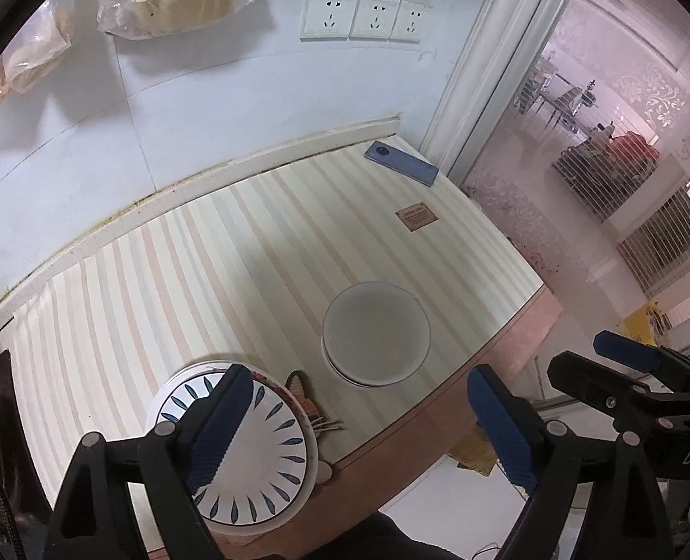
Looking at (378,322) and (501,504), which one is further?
(501,504)

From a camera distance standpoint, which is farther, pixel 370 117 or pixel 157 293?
pixel 370 117

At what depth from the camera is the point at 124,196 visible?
37.5 centimetres

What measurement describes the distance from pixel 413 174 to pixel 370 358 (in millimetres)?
440

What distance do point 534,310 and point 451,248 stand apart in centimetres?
20.5

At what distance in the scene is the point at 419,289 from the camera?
0.458 metres

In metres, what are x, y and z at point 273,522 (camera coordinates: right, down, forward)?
(-0.081, 0.260, 0.234)

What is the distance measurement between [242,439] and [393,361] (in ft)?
0.669

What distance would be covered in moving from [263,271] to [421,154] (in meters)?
0.462

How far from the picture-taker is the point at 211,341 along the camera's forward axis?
1.205 ft

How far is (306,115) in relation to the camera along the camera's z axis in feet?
1.604

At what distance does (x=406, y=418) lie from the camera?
35.9cm

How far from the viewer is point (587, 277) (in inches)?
19.47

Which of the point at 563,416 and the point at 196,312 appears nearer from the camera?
the point at 196,312

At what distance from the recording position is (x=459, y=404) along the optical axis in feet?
1.235

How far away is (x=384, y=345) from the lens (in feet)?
0.993

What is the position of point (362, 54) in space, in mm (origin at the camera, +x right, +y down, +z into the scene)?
(27, -407, 422)

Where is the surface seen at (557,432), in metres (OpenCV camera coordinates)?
(0.061, 0.044, 0.061)

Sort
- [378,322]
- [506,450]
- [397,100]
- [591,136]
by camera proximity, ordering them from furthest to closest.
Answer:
1. [397,100]
2. [591,136]
3. [378,322]
4. [506,450]

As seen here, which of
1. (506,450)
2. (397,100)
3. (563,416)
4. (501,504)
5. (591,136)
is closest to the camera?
(506,450)

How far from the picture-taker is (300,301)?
0.417 m

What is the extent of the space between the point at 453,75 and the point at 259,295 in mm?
580

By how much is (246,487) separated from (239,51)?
0.560 meters
